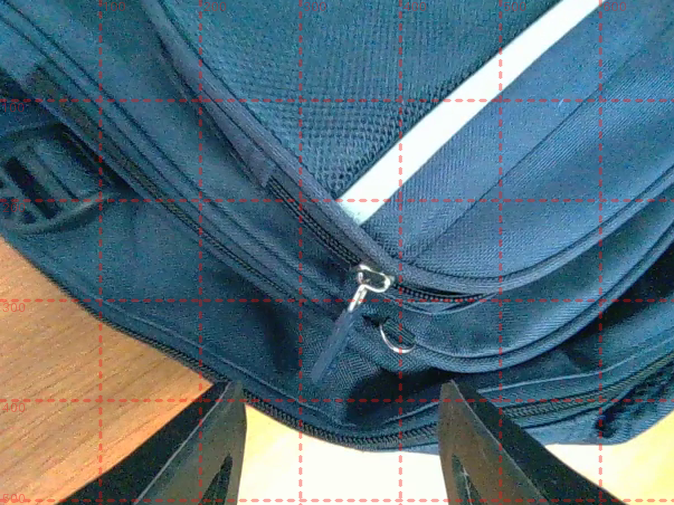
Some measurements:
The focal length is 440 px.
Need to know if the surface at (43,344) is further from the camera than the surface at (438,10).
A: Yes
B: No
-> A
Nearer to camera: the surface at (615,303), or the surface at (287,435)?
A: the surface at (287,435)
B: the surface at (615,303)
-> B
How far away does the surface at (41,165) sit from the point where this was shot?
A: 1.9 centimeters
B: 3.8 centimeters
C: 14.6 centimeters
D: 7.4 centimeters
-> C
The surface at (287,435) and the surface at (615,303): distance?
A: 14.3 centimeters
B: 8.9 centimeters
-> A
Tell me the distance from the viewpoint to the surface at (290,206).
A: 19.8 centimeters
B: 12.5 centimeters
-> B
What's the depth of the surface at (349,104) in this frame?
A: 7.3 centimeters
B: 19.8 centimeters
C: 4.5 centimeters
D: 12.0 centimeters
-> D
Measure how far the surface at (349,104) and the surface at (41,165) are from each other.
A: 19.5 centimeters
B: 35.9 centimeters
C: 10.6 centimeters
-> C
